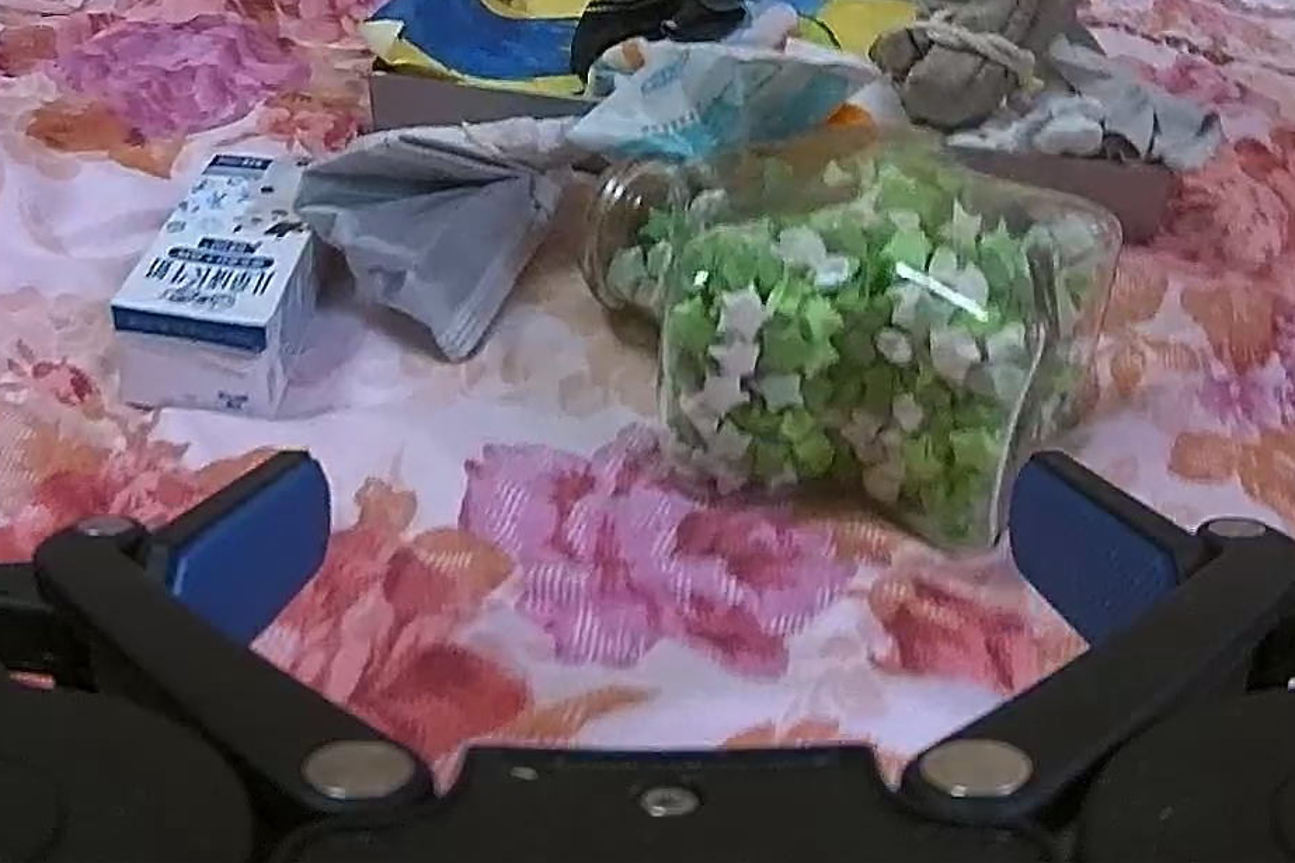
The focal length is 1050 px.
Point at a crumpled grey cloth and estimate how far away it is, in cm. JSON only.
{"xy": [438, 240], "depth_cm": 33.8}
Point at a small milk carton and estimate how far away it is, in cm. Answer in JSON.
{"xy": [220, 296], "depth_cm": 29.9}
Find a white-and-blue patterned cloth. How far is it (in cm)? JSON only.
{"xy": [726, 93], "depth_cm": 34.6}
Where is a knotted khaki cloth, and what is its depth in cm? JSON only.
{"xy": [978, 44], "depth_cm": 40.4}
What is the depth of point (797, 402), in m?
0.268
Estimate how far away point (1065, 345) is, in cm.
27.7
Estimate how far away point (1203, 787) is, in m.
0.055
